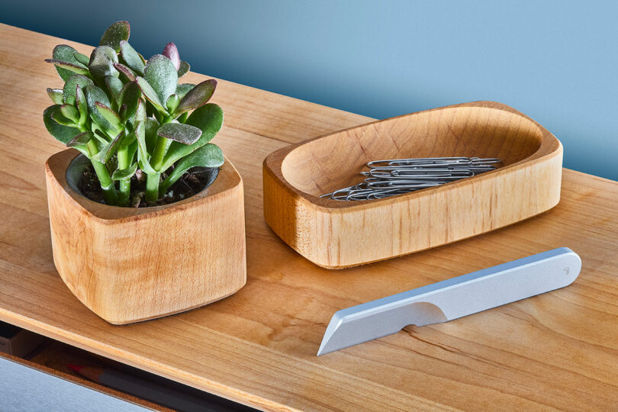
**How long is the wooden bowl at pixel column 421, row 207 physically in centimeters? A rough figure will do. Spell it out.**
sixteen centimetres

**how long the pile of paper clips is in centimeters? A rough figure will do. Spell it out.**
ten centimetres

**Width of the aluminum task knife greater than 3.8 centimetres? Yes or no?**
no

